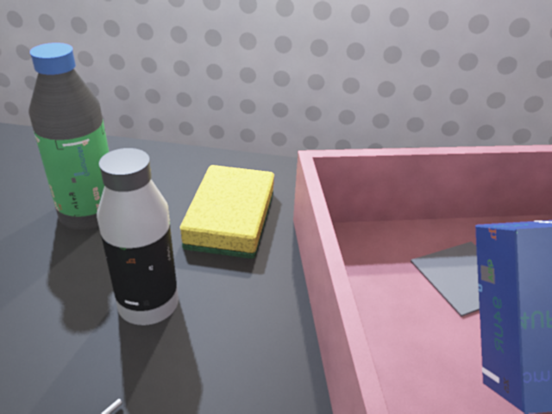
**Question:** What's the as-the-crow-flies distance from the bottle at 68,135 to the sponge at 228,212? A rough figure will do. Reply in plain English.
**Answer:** Best guess: 6 in.

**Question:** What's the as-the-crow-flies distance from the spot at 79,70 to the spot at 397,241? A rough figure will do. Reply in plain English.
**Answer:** Best guess: 26 in.

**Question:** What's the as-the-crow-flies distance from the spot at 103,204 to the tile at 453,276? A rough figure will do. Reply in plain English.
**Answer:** Best guess: 11 in.

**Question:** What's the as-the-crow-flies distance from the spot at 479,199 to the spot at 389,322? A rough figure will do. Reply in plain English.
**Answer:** Best guess: 7 in.

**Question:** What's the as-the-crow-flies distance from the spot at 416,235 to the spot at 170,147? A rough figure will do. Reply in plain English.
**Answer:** Best guess: 11 in.

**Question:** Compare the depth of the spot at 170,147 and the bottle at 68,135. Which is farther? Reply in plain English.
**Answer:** My answer is the spot at 170,147.

